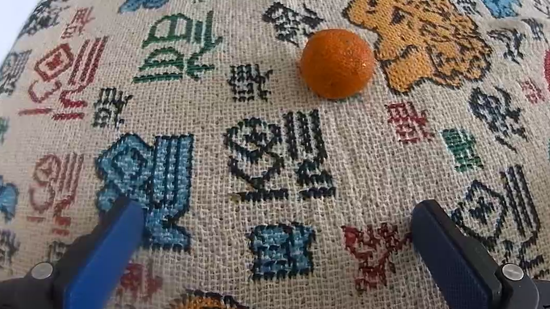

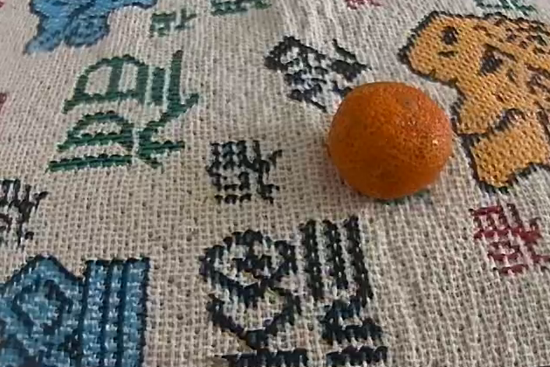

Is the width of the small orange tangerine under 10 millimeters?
no
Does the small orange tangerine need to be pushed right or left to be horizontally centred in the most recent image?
left
